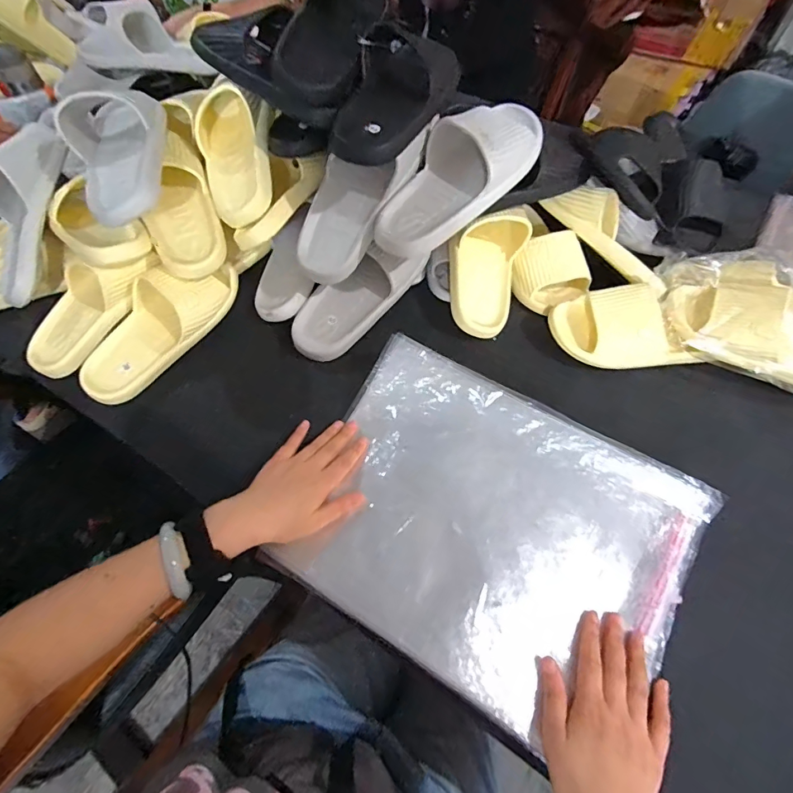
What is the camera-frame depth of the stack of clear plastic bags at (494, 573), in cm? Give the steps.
Edges: (348, 416), (678, 608)
Actual size across the view: about 40.4 cm
Size in the image = sqrt((678 - 348)^2 + (608 - 416)^2) = 382 px
Focal length: about 430 px
Depth = focal length * actual size / size in the image = 430 * 40.4 / 382 = 45.5 cm
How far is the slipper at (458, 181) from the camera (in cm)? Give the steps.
Edges: (374, 242), (532, 112)
Actual size across the view: about 25.9 cm
Size in the image = sqrt((532 - 374)^2 + (242 - 112)^2) = 205 px
Depth = focal length * actual size / size in the image = 430 * 25.9 / 205 = 54.3 cm
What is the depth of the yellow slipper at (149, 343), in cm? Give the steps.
Edges: (91, 399), (227, 263)
Actual size across the view: about 25.6 cm
Size in the image = sqrt((227 - 91)^2 + (399 - 263)^2) = 192 px
Depth = focal length * actual size / size in the image = 430 * 25.6 / 192 = 57.3 cm
